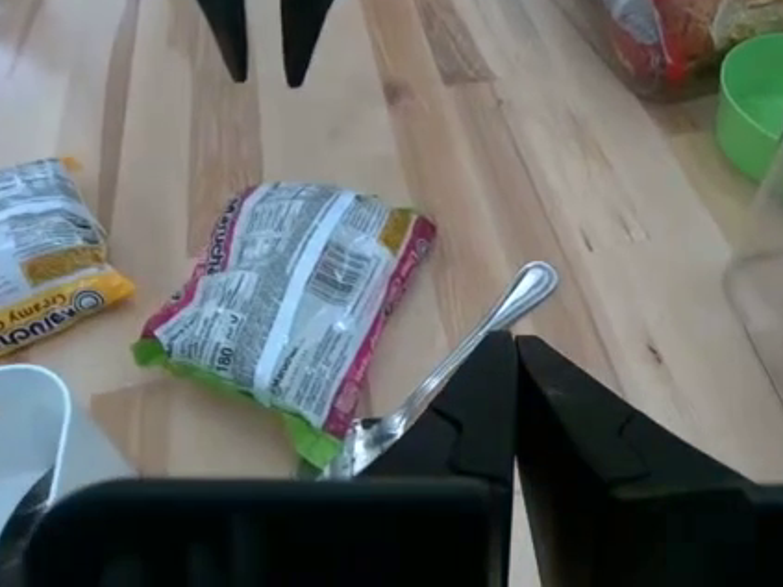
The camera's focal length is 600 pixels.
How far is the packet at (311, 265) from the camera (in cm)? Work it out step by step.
Physical size ≈ 11.3 cm
Opposite edges: (239, 391), (353, 192)
Size in pixels = √((353 - 239)² + (391 - 192)²) = 229 px
Depth = focal length × physical size / size in pixels = 600 × 11.3 / 229 = 29.6 cm
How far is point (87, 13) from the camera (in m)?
0.487
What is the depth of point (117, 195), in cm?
37.1
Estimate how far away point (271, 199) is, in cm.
32.3
